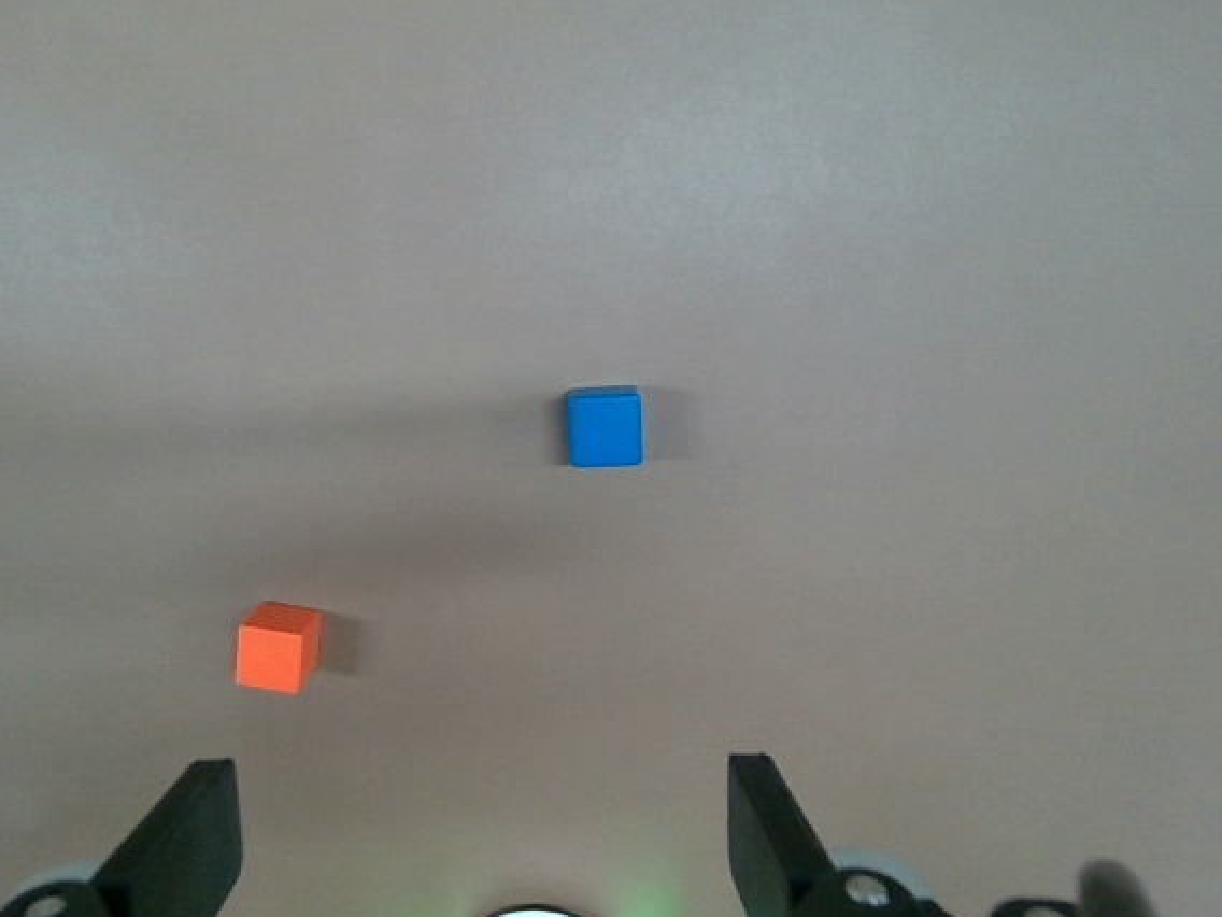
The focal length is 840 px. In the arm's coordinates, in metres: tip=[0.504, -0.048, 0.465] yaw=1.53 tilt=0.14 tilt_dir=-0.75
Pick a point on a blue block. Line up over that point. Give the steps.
Blue block: pixel (603, 427)
Spot straight below the gripper: (571, 418)
Gap right in the picture ≈ 0.022 m
Gap up in the picture ≈ -0.005 m
Picture right, in the arm's axes = (cos(yaw), sin(yaw)) = (cos(1.53), sin(1.53)) = (0.041, 0.999)
Picture up, in the arm's axes = (-sin(yaw), cos(yaw)) = (-0.999, 0.041)
Move = gap right * picture right + gap up * picture up = 0.022 * (0.041, 0.999) + (-0.005) * (-0.999, 0.041) = (0.006, 0.022) m
New position = tip + move = (0.504, -0.048) + (0.006, 0.022) = (0.510, -0.026) m
Distance to move = sqrt(0.006^2 + 0.022^2) = 0.023 m
Lined up to begin with (within 0.02 m)? 0.023 >= 0.02, so no
